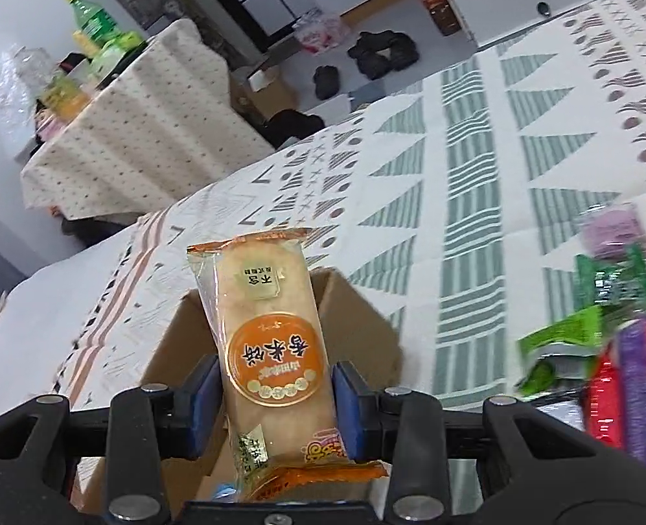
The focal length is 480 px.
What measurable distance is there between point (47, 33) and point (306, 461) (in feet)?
6.758

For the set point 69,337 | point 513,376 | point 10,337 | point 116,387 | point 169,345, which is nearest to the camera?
point 513,376

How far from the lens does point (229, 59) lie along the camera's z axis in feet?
10.486

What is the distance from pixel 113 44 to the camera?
0.920m

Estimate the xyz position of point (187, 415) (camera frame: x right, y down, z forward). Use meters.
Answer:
(-0.027, 0.032, 0.094)

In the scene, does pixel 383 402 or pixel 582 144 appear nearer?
pixel 383 402

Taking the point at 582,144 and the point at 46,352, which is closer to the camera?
the point at 582,144

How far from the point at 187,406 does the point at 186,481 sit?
0.296 m

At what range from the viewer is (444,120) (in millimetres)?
531

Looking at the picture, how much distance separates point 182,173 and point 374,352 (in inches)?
33.85

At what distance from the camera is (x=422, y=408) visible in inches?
3.60

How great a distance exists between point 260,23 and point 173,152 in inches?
105.13

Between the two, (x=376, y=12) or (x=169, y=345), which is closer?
(x=169, y=345)

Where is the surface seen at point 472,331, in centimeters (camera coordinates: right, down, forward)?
(10.5, 4.8, 32.6)

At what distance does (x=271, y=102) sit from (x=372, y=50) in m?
0.527

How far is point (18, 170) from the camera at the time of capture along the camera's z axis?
1.636 meters

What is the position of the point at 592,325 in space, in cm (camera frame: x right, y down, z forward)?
(15.5, 3.6, 24.4)

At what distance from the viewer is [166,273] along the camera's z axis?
718 millimetres

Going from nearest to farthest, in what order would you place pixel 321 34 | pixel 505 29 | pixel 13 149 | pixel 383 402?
pixel 383 402
pixel 505 29
pixel 13 149
pixel 321 34

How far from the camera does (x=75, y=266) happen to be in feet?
3.376

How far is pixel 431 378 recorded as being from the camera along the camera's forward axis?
0.320 m

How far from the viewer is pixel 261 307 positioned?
13.3 cm

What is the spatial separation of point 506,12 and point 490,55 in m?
1.037
